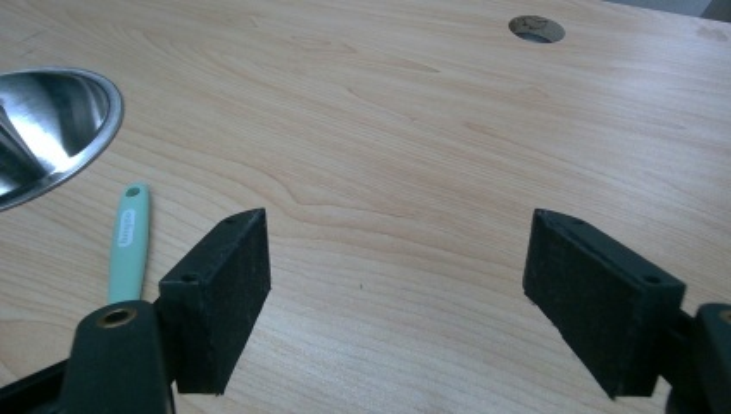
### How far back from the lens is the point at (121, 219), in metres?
0.197 metres

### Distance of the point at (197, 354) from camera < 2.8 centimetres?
nope

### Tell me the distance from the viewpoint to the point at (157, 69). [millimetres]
293 millimetres

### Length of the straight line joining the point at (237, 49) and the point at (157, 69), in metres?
0.064 metres

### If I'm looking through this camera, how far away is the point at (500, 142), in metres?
0.246 metres

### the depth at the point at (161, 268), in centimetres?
18.9 centimetres

